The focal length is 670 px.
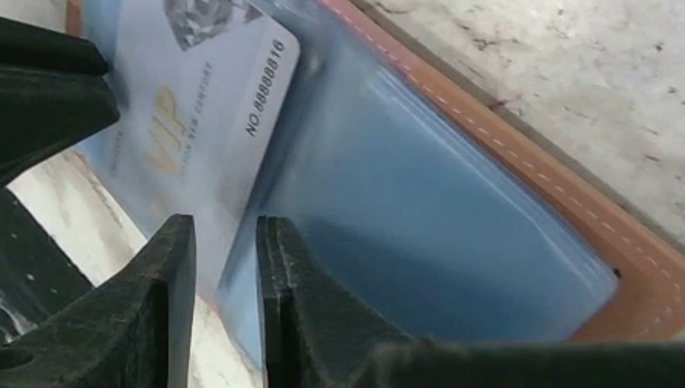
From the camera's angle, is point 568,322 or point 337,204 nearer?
point 568,322

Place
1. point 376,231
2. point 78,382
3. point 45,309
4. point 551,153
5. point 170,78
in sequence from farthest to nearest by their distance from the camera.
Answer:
point 45,309
point 170,78
point 376,231
point 551,153
point 78,382

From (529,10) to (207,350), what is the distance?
14.3cm

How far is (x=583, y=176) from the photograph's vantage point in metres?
0.117

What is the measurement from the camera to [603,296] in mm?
117

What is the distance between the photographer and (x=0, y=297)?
11.64 inches

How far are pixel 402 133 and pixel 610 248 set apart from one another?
0.131 ft

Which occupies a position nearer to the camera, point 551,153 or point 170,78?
point 551,153

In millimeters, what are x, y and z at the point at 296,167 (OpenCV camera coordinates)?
(-11, -6, 148)

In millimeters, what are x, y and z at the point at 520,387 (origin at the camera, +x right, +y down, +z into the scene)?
(8, 9, 34)

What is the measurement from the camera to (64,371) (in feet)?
0.213

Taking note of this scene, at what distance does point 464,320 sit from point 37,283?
20.2 cm

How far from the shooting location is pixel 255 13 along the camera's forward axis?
0.138 meters

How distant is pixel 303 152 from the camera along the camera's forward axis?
145 millimetres

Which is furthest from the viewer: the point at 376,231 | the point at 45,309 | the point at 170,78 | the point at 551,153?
the point at 45,309

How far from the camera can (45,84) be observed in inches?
5.97

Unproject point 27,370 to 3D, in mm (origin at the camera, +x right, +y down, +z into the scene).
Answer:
(-32, 18, 65)

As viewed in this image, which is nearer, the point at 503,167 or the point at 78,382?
the point at 78,382

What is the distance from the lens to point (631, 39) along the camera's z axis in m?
0.105

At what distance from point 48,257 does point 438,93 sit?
0.634 ft

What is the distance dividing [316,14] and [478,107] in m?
0.037

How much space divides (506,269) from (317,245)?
0.145ft

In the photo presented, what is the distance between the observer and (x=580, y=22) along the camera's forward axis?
10.8cm
